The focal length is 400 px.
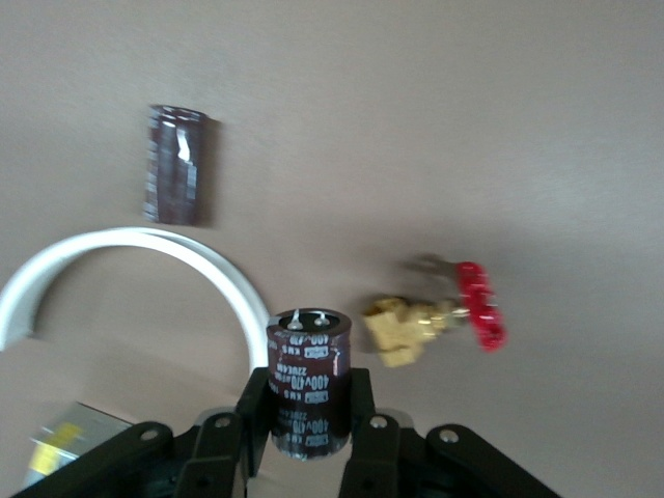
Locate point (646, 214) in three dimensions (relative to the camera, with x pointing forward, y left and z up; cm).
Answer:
(24.1, -18.8, 2.4)

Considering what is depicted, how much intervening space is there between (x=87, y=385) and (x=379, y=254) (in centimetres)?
20.8

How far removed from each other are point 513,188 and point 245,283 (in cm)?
16.9

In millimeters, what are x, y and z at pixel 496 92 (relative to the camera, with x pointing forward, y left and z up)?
(228, -92, 92)

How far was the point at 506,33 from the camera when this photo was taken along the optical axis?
223 millimetres

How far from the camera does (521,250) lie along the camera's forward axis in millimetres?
245

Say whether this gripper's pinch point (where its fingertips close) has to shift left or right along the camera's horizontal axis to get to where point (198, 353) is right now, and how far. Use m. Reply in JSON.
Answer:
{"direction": "left", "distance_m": 0.077}

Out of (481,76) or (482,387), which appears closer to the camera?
(481,76)

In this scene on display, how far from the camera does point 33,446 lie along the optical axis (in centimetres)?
26.9

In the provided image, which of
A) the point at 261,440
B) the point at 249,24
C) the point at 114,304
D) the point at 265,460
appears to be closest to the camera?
the point at 261,440

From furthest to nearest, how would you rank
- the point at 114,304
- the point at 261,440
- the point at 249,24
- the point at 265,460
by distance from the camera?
1. the point at 265,460
2. the point at 114,304
3. the point at 249,24
4. the point at 261,440

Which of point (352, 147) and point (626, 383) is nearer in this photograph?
point (352, 147)

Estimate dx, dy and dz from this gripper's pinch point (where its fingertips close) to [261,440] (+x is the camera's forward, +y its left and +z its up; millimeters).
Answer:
(-26, 15, -2)

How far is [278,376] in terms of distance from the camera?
0.436 feet

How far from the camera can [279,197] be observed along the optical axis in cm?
23.9

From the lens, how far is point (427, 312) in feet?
0.76

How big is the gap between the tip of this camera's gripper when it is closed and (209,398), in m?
0.13

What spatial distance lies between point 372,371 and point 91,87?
239 millimetres

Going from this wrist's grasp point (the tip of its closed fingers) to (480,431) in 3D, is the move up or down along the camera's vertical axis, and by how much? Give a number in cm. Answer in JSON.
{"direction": "down", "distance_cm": 5.6}

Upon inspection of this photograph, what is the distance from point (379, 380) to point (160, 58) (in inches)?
9.17

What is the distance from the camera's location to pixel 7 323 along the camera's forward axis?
229 millimetres

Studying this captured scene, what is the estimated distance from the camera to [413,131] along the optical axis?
0.761 ft

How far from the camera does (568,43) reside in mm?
224

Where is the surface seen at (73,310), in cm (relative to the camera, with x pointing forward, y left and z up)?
(25.1, 16.5, -3.6)

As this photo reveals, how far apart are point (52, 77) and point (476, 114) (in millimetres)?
243

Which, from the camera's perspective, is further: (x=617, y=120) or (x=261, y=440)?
(x=617, y=120)

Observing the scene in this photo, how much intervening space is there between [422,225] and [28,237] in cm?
23.9
